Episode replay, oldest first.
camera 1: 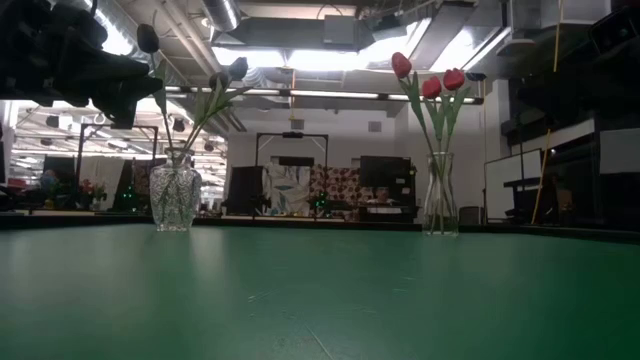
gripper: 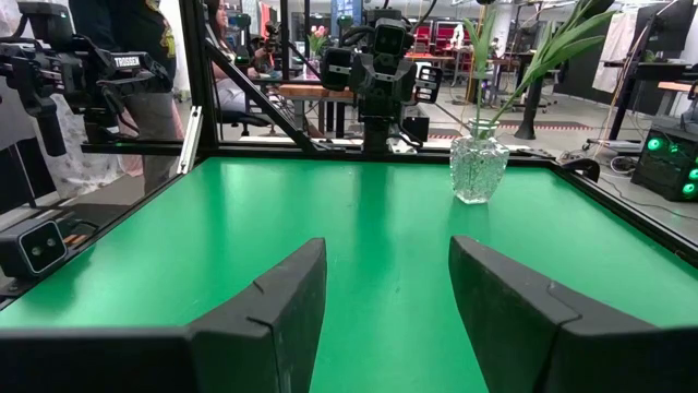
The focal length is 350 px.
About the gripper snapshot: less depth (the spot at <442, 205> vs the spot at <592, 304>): the spot at <592, 304>
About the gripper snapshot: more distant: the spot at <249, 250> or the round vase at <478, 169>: the round vase at <478, 169>
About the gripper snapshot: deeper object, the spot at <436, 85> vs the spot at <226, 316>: the spot at <436, 85>
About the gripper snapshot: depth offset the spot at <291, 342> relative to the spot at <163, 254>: -14.4 in
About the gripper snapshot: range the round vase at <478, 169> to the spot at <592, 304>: 20.5 in
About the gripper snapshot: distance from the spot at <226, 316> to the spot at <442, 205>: 21.5 in
